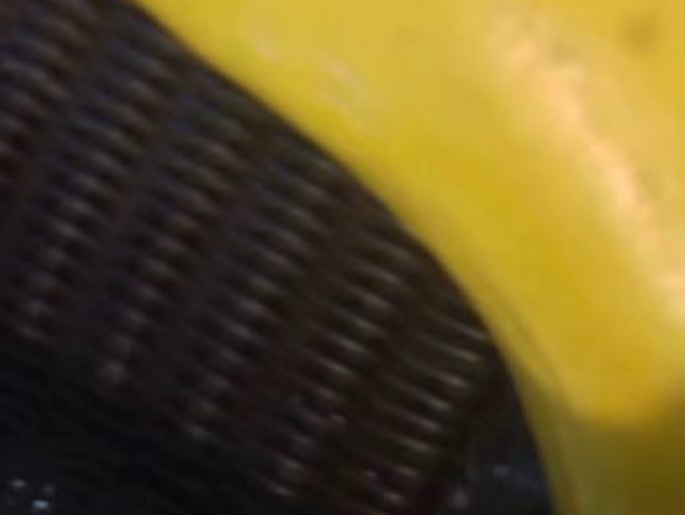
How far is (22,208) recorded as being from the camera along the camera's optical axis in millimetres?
211

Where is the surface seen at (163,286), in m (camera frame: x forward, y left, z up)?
(0.214, 0.038, -0.006)

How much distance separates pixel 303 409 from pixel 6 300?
0.219 ft

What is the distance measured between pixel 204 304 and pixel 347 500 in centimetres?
5.1

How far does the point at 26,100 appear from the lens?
0.695 ft

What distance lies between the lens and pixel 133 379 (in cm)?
21.2

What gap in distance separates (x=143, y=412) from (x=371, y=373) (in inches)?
1.93

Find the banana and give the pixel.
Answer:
(515, 94)

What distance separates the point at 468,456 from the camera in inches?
8.73

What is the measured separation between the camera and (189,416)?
0.21 m

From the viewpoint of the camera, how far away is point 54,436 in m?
0.19

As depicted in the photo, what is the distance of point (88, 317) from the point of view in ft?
0.69

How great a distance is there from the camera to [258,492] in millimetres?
211

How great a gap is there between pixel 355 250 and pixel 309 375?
0.094ft

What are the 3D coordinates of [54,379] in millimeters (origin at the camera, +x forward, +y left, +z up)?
(204, 59, -25)
